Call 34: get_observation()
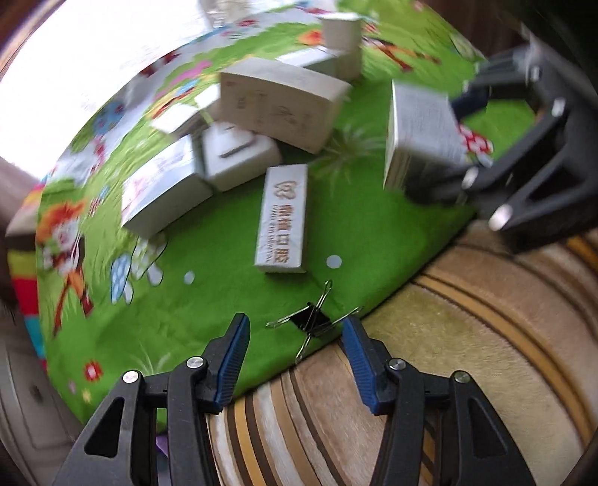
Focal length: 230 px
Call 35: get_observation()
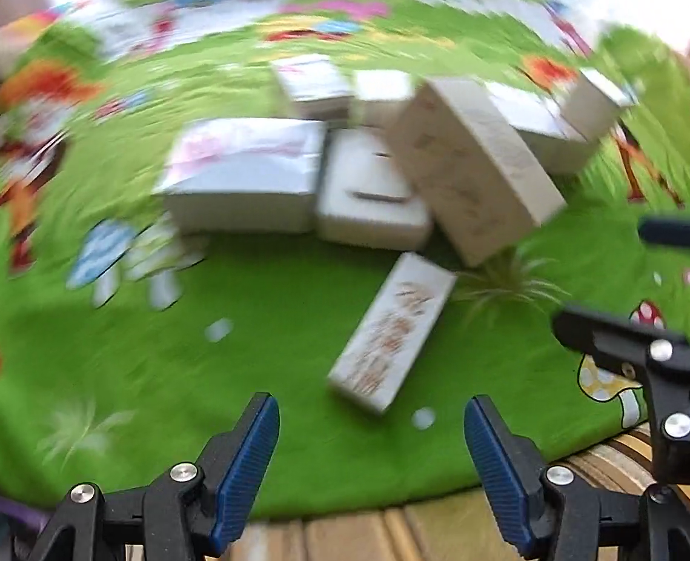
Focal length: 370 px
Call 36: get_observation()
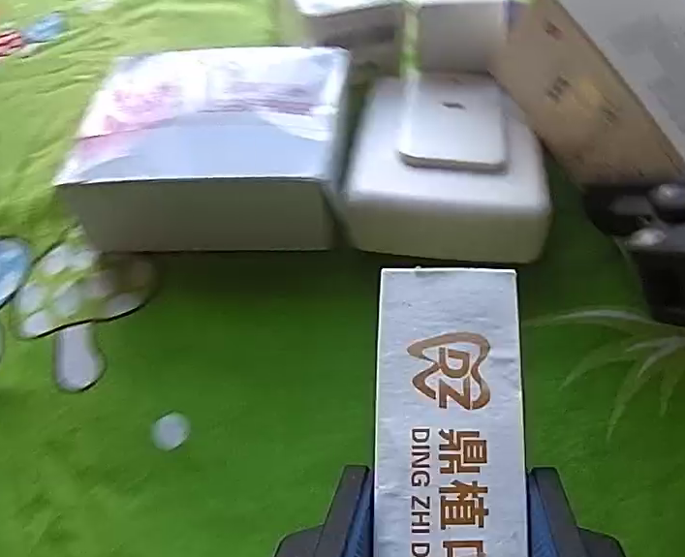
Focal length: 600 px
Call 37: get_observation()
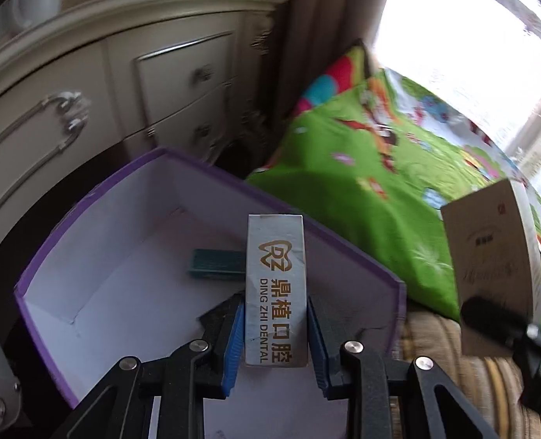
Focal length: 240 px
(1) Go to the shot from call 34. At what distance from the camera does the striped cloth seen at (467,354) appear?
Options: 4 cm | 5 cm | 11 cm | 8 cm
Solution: 8 cm
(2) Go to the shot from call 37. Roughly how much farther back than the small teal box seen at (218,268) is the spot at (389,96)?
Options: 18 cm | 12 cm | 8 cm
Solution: 18 cm
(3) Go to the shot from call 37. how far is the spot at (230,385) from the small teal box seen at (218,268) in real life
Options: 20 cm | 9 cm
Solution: 20 cm
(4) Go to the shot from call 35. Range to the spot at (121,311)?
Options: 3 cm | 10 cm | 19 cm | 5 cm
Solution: 19 cm
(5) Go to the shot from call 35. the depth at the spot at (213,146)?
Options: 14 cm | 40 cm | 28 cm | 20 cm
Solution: 20 cm
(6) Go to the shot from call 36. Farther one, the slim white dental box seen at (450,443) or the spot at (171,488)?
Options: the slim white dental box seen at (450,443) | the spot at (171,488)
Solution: the spot at (171,488)
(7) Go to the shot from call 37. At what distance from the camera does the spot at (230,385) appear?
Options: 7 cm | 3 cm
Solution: 7 cm
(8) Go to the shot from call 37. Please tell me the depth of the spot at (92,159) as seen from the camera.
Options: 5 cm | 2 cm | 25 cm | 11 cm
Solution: 25 cm
